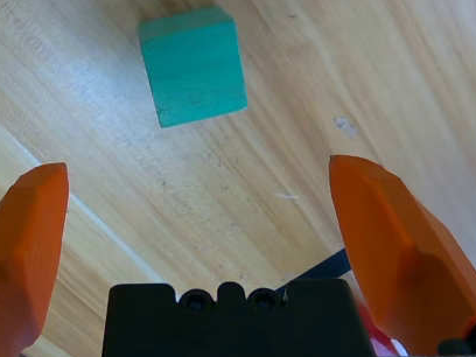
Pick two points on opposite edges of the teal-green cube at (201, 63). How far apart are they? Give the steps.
True size ≈ 4.0 cm
Opposite edges: (147, 76), (239, 55)
Apparent size = √((239 - 147)² + (76 - 55)²) = 94 px
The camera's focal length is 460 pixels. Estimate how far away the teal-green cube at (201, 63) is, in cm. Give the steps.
Distance from the camera = focal length × true size / apparent size = 460 × 4.0 / 94 = 19.6 cm
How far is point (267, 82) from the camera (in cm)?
24.3
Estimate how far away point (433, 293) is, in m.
0.10
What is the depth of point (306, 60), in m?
0.24
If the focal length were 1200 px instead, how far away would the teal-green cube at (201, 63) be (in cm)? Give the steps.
Distance from the camera = focal length × true size / apparent size = 1200 × 4.0 / 94 = 51.1 cm
